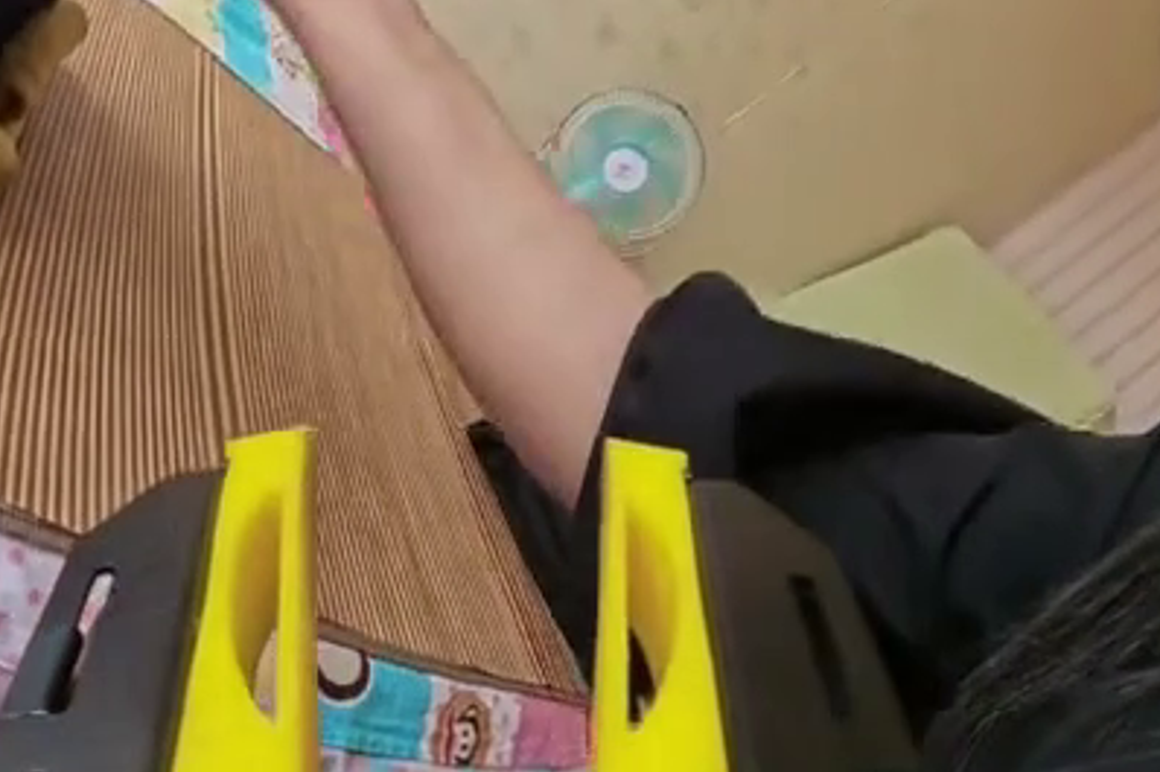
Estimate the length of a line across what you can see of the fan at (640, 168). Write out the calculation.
Actual size ≈ 38.3 cm
Opposite edges: (584, 104), (682, 216)
Apparent size = √((682 − 584)² + (216 − 104)²) = 149 px
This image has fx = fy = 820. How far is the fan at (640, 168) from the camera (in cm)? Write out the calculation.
Distance = focal length × actual size / apparent size = 820 × 38.3 / 149 = 210.8 cm
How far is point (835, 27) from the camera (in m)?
2.14
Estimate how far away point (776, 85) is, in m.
2.26
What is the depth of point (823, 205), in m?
2.66
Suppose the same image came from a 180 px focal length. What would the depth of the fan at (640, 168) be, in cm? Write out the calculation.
Distance = focal length × actual size / apparent size = 180 × 38.3 / 149 = 46.3 cm
